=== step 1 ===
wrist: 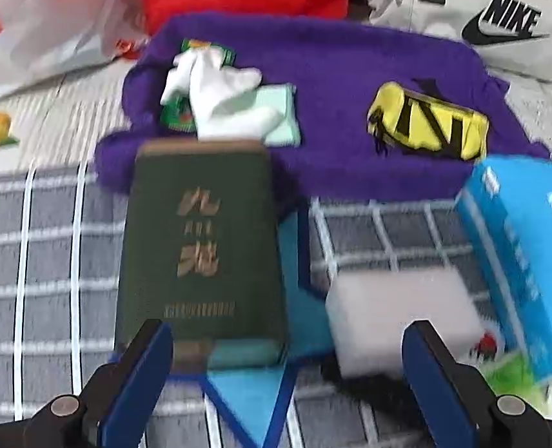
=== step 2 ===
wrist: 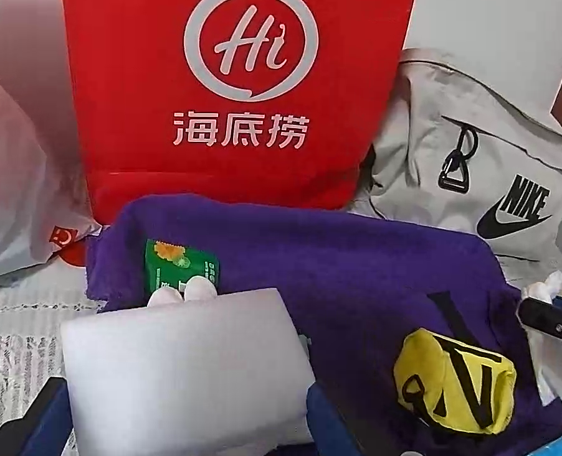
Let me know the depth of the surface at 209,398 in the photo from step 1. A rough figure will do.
Around 20 centimeters.
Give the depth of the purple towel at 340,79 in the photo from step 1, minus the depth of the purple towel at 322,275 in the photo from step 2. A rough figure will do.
7 centimeters.
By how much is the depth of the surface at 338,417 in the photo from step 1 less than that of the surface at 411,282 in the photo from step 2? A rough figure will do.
12 centimeters.
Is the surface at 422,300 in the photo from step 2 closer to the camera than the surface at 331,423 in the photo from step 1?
Nope.
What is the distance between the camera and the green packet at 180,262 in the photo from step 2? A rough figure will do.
Around 26 centimeters.
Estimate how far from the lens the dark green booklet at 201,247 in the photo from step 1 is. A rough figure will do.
Around 18 centimeters.
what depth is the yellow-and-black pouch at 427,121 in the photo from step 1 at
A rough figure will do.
Around 32 centimeters.
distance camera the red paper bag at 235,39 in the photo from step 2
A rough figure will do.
Around 22 centimeters.
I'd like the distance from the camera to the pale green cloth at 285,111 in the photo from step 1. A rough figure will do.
Around 31 centimeters.
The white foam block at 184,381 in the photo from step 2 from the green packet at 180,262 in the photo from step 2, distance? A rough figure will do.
Around 16 centimeters.
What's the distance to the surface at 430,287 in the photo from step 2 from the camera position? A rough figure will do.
Around 32 centimeters.
